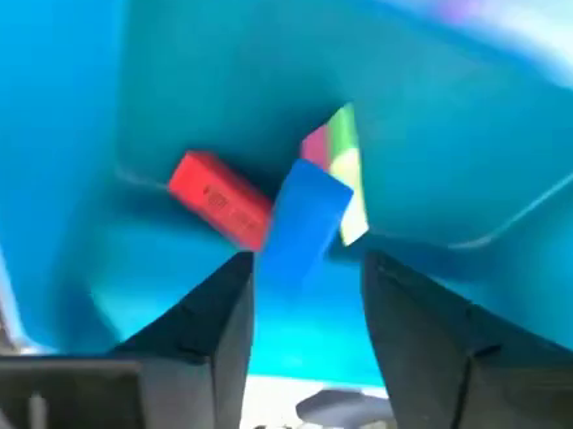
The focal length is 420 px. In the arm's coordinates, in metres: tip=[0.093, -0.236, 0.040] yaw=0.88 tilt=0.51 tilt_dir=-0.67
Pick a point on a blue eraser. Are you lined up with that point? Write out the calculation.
Blue eraser: pixel (306, 221)
Going straight down, the gripper lands at: (298, 207)
Offset right in the image ~ 0.003 m
Offset up in the image ~ -0.003 m
Image right, in the arm's axes = (cos(yaw), sin(yaw)) = (cos(0.88), sin(0.88)) = (0.637, 0.771)
Image up, in the arm's axes = (-sin(yaw), cos(yaw)) = (-0.771, 0.637)
Move = offset right * image right + offset up * image up = 0.003 * (0.637, 0.771) + (-0.003) * (-0.771, 0.637) = (0.004, 0.000) m
Goal = tip + move = (0.093, -0.236) + (0.004, 0.000) = (0.097, -0.236) m
Distance to move = sqrt(0.004**2 + 0.000**2) = 0.004 m
Lined up (within 0.02 m)? 0.004 < 0.02, so yes
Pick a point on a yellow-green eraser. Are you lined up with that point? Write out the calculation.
Yellow-green eraser: pixel (343, 168)
Going straight down, the gripper lands at: (298, 207)
Offset right in the image ~ 0.014 m
Offset up in the image ~ 0.004 m
Image right, in the arm's axes = (cos(yaw), sin(yaw)) = (cos(0.88), sin(0.88)) = (0.637, 0.771)
Image up, in the arm's axes = (-sin(yaw), cos(yaw)) = (-0.771, 0.637)
Move = offset right * image right + offset up * image up = 0.014 * (0.637, 0.771) + 0.004 * (-0.771, 0.637) = (0.006, 0.013) m
Goal = tip + move = (0.093, -0.236) + (0.006, 0.013) = (0.099, -0.223) m
Distance to move = sqrt(0.006**2 + 0.013**2) = 0.014 m
Lined up (within 0.02 m)? 0.014 < 0.02, so yes
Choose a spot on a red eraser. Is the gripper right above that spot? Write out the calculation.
Red eraser: pixel (220, 198)
Going straight down, the gripper lands at: (298, 207)
Offset right in the image ~ -0.025 m
Offset up in the image ~ -0.017 m (as if seen from straight overhead; perspective puts the point's pixel above the landing spot)
Image right, in the arm's axes = (cos(yaw), sin(yaw)) = (cos(0.88), sin(0.88)) = (0.637, 0.771)
Image up, in the arm's axes = (-sin(yaw), cos(yaw)) = (-0.771, 0.637)
Move = offset right * image right + offset up * image up = -0.025 * (0.637, 0.771) + (-0.017) * (-0.771, 0.637) = (-0.003, -0.030) m
Goal = tip + move = (0.093, -0.236) + (-0.003, -0.030) = (0.090, -0.266) m
Distance to move = sqrt((-0.003)**2 + (-0.030)**2) = 0.030 m
Lined up (within 0.02 m)? 0.030 >= 0.02, so no
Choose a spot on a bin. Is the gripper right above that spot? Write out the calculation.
Bin: pixel (41, 156)
Going straight down, the gripper lands at: (298, 207)
Offset right in the image ~ -0.055 m
Offset up in the image ~ 0.037 m
Image right, in the arm's axes = (cos(yaw), sin(yaw)) = (cos(0.88), sin(0.88)) = (0.637, 0.771)
Image up, in the arm's axes = (-sin(yaw), cos(yaw)) = (-0.771, 0.637)
Move = offset right * image right + offset up * image up = -0.055 * (0.637, 0.771) + 0.037 * (-0.771, 0.637) = (-0.064, -0.019) m
Goal = tip + move = (0.093, -0.236) + (-0.064, -0.019) = (0.029, -0.255) m
Distance to move = sqrt((-0.064)**2 + (-0.019)**2) = 0.067 m
Lined up (within 0.02 m)? 0.067 >= 0.02, so no
